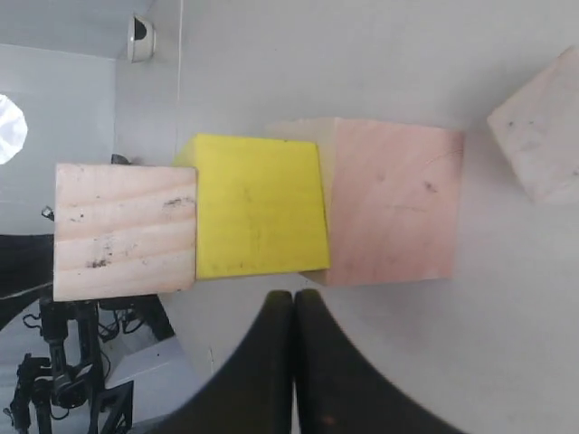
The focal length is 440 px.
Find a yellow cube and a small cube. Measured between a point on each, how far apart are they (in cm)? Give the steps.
Yellow cube: at (260, 198), depth: about 19.4 cm
Small cube: at (125, 219), depth: about 17.4 cm
Gap in the image plane: about 5.2 cm
Depth gap = 19.4 - 17.4 = 2.0 cm
Straight-line distance = sqrt(gap in the image plane^2 + depth gap^2) = sqrt(5.2^2 + 2.0^2) = 5.6 cm
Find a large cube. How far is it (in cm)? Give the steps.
Pixel: (391, 175)
Opposite edges: (365, 120), (365, 283)
Apparent span = 283 - 120 = 163 px
True span: about 7.8 cm
Depth = focal length * true span / apparent span = 440 * 7.8 / 163 = 21.1 cm
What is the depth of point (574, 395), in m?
0.183
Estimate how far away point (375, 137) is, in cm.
20.8
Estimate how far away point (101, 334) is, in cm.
127.4
